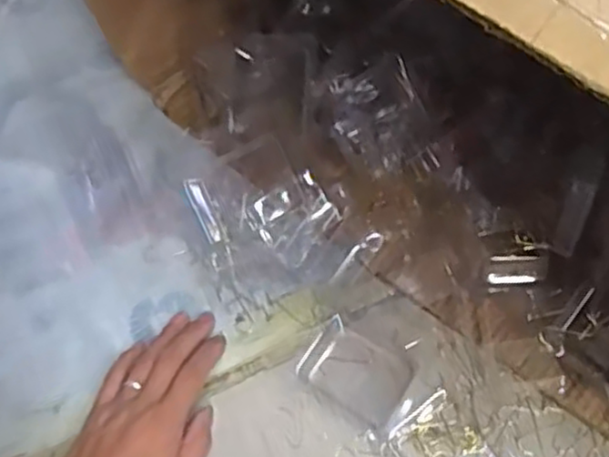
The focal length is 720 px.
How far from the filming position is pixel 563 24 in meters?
0.235

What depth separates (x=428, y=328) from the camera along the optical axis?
548 mm

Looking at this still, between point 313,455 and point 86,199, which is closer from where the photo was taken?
point 313,455

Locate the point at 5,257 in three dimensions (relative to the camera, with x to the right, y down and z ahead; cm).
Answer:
(-23.2, 2.2, 60.7)

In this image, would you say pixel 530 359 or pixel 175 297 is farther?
pixel 175 297

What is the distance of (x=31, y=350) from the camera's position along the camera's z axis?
583 mm

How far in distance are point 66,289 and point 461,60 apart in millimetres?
358

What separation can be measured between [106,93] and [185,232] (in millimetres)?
161

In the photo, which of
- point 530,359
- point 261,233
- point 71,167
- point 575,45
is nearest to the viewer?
point 575,45

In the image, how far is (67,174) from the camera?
0.631 metres

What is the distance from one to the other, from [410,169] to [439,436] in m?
0.203

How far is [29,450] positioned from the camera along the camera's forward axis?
1.820 feet

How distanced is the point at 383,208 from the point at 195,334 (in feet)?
0.564

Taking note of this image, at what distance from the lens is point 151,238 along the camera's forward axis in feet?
1.984

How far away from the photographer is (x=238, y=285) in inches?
22.86

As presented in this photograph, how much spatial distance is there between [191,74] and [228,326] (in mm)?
230

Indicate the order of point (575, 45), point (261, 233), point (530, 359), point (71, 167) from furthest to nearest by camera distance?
point (71, 167), point (261, 233), point (530, 359), point (575, 45)

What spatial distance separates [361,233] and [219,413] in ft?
0.564

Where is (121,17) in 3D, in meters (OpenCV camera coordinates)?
(-0.144, -0.170, 0.600)

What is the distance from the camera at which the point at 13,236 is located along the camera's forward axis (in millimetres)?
614

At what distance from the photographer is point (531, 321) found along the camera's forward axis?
0.494m

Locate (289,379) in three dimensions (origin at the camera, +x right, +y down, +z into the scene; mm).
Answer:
(-9, 114, 552)
